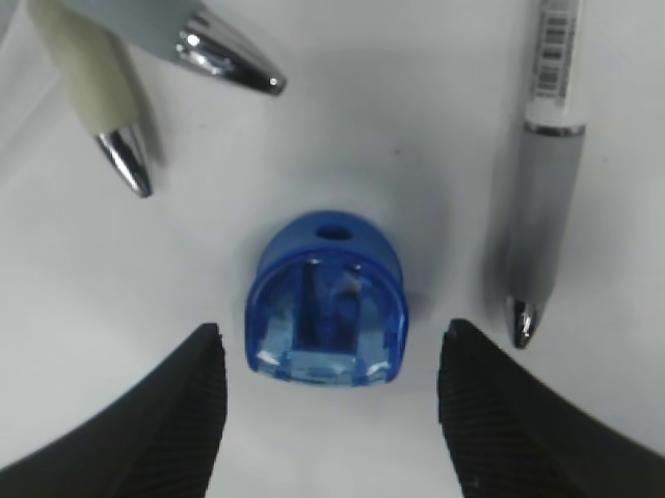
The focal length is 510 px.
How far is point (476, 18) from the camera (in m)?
0.099
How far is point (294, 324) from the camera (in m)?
0.114
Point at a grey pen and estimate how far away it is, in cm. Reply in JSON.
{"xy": [555, 123], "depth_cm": 9.7}
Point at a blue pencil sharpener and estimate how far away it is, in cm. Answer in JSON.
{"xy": [326, 311], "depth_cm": 11.2}
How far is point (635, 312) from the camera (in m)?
0.128
